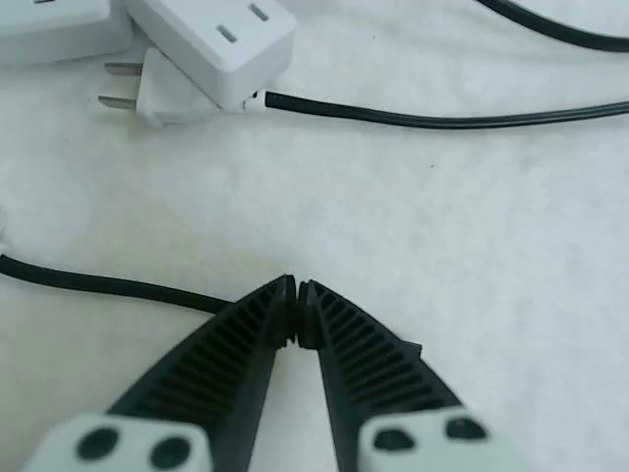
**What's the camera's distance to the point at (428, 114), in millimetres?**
Approximately 168 mm

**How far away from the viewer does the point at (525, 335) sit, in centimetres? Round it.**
Approximately 16 cm

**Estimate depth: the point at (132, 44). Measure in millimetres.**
Approximately 166 mm

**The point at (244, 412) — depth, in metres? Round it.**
Approximately 0.09 m

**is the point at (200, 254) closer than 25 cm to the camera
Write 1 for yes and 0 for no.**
1

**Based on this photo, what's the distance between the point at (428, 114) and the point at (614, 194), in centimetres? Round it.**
Approximately 8 cm

